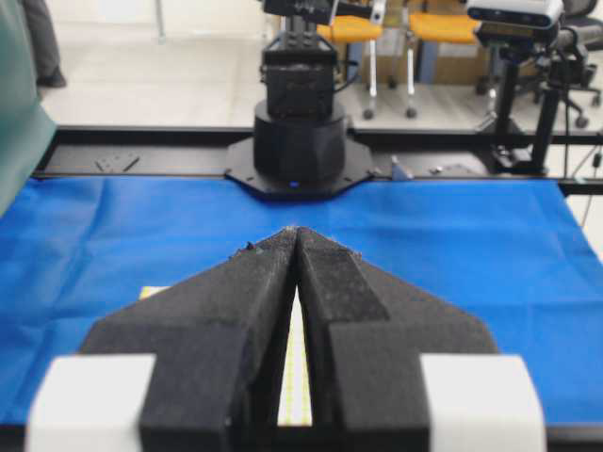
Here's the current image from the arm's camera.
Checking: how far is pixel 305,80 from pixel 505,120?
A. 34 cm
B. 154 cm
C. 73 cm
A.
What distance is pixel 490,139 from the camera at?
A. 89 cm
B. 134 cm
A.
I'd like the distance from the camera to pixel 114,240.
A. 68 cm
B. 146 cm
A.
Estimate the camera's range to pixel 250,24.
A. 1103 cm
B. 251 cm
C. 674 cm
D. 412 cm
D.
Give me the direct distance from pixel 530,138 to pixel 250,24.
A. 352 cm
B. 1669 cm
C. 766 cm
A.
